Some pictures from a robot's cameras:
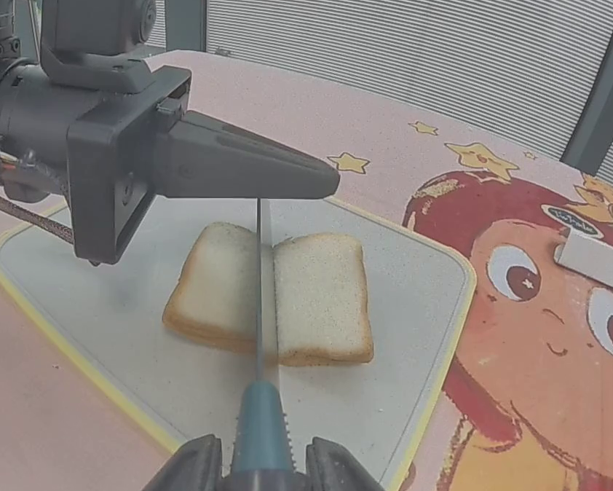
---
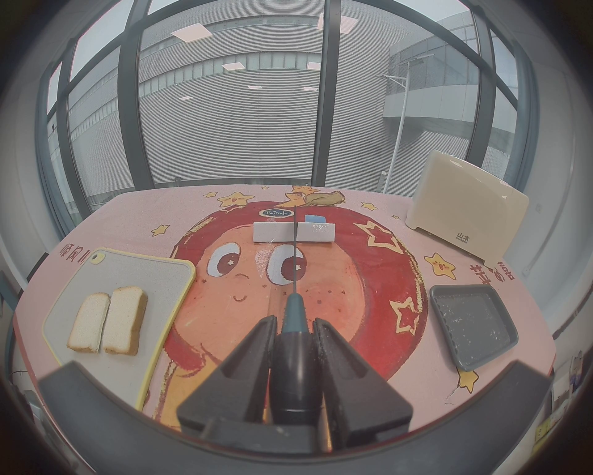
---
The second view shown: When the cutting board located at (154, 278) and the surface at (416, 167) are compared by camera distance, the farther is the surface at (416, 167).
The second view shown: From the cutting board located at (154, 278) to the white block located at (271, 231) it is 16.3 cm.
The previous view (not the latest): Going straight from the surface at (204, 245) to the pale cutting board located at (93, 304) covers 6.6 cm.
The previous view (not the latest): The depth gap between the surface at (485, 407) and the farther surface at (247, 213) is 8.5 cm.
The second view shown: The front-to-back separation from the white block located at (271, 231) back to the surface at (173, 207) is 8.5 cm.
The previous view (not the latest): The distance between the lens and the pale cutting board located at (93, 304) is 17.2 cm.
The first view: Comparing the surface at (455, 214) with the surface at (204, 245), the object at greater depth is the surface at (455, 214).
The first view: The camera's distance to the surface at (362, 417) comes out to 15.2 cm.
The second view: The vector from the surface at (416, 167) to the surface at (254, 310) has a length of 145.6 cm.
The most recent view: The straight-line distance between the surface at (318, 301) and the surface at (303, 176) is 111.0 cm.
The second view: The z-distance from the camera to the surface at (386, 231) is 26.7 cm.
